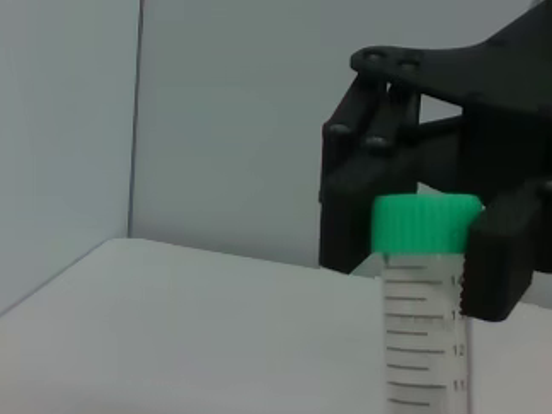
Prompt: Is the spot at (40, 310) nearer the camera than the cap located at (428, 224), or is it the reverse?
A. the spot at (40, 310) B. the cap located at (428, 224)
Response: B

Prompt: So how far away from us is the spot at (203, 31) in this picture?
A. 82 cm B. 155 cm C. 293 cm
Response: A

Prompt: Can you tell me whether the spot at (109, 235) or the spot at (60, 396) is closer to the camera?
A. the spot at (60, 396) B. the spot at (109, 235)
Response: A

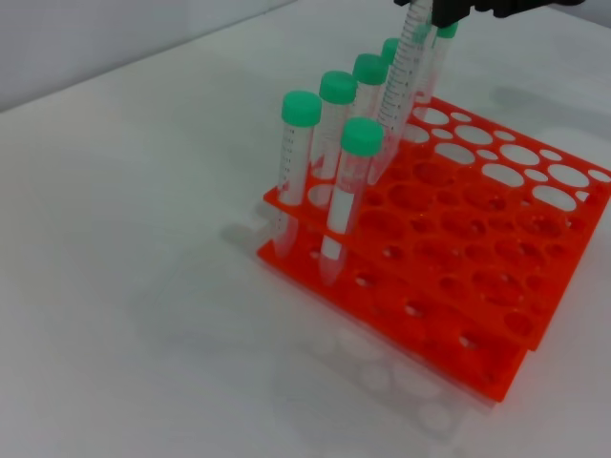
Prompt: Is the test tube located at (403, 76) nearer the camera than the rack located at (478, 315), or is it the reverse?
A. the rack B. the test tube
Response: A

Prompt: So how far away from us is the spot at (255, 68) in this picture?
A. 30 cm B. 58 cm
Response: B

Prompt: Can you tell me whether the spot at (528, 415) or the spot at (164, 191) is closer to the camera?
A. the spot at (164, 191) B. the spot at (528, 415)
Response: B

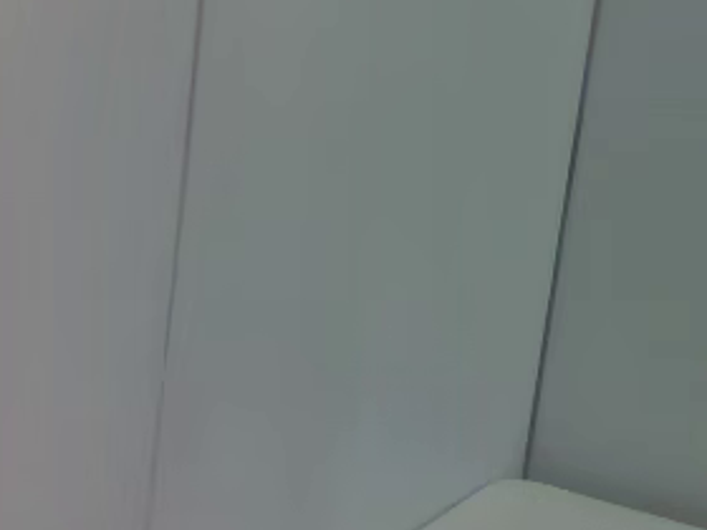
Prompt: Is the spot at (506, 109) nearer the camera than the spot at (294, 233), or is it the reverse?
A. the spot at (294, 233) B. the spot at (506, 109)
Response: A

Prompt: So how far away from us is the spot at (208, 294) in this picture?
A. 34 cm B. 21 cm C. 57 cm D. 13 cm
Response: C

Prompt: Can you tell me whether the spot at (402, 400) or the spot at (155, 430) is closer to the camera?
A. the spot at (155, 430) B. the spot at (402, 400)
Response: A

